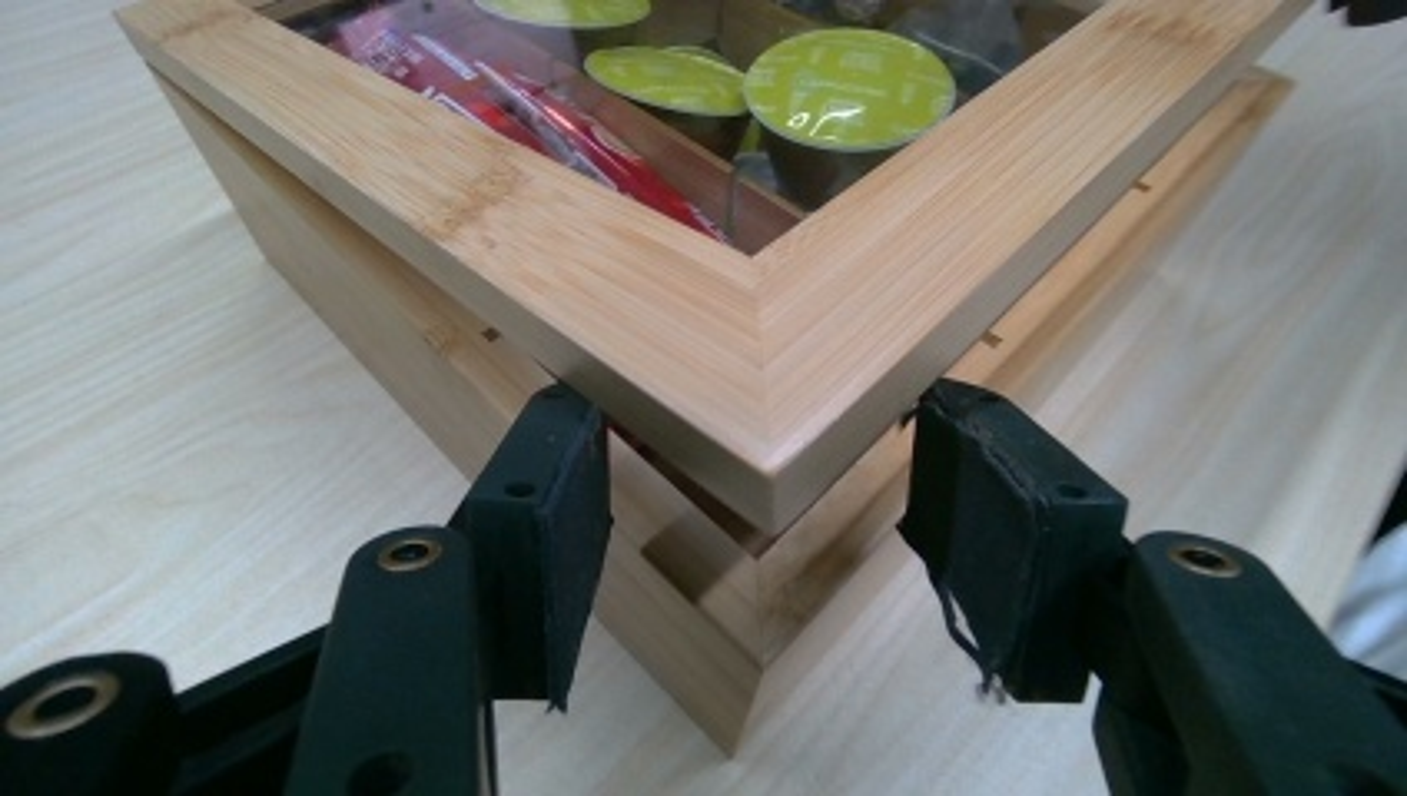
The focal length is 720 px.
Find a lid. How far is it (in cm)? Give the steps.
Location: (847, 87)
Endpoints: (744, 91), (954, 91)
Span in the image = 954 - 744 = 210 px
Actual span ~ 5.4 cm
Distance from the camera = focal length * actual span / span in the image = 720 * 5.4 / 210 = 18.5 cm
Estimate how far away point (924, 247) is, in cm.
9.6
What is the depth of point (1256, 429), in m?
0.224
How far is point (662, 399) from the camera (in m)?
0.084
